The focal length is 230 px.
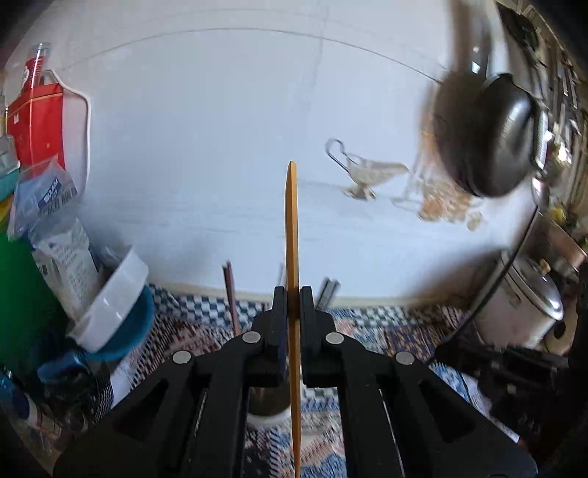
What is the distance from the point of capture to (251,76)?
8.63 inches

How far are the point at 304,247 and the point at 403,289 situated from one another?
25.6 cm

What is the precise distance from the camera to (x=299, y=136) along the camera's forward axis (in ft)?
0.878

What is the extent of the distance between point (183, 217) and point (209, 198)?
55 millimetres

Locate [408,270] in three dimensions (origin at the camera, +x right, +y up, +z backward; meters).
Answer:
(0.229, -0.066, -0.412)

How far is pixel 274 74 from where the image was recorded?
220 millimetres

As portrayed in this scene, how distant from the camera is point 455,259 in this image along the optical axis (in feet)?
1.346

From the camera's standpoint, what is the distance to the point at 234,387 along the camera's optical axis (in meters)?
0.055

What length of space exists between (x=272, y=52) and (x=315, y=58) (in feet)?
0.173

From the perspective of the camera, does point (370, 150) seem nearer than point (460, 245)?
Yes

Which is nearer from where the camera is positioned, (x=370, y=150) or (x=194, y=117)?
(x=194, y=117)

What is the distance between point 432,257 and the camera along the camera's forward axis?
40.1 cm

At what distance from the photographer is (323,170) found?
11.62 inches

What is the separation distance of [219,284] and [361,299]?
0.283m

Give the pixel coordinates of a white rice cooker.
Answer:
(521,309)

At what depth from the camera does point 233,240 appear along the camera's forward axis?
34.5 cm

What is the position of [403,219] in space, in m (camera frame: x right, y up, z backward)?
(0.182, 0.029, -0.347)

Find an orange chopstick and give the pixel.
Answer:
(291, 228)

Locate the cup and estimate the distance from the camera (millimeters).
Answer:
(266, 409), 203 millimeters

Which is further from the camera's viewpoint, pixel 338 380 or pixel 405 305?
pixel 405 305
